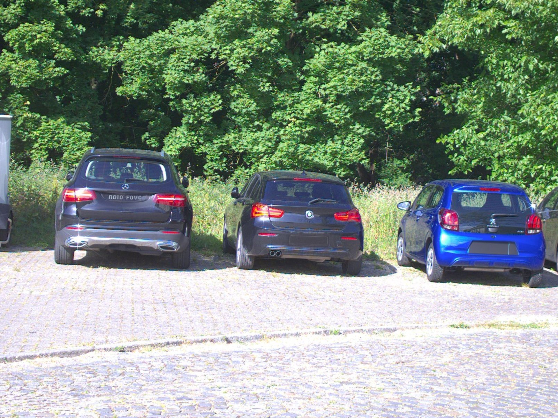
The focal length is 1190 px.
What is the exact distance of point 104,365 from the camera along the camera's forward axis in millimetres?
9084

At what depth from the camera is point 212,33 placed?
30.2 m

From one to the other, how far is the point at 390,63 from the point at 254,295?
1606cm

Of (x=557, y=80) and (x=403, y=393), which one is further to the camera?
(x=557, y=80)

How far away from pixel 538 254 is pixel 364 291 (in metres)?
3.01

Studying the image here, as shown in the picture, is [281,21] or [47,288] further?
[281,21]

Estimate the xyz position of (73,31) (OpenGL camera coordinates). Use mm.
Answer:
(-4980, 4272, -28838)

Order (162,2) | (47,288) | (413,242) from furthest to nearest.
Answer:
(162,2) > (413,242) > (47,288)

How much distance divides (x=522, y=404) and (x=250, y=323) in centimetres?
390

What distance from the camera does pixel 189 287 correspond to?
46.9ft

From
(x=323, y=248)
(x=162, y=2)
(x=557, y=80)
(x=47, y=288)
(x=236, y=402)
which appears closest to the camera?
(x=236, y=402)

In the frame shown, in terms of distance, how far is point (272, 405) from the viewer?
24.9ft

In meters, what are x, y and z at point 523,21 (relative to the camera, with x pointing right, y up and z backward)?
(5.54, 4.22, -27.12)

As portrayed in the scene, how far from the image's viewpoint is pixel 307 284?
15.4m

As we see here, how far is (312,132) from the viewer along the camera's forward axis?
29.5 metres

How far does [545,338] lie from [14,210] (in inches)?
372

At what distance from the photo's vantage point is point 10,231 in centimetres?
1830

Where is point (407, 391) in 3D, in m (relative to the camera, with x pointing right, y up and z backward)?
(0.90, -1.27, -8.38)

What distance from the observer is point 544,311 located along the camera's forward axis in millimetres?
14284

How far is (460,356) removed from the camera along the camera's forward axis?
1022cm

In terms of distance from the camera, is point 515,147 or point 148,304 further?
point 515,147

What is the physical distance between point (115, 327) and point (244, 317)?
1.61 m

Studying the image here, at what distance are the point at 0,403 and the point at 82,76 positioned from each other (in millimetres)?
23697
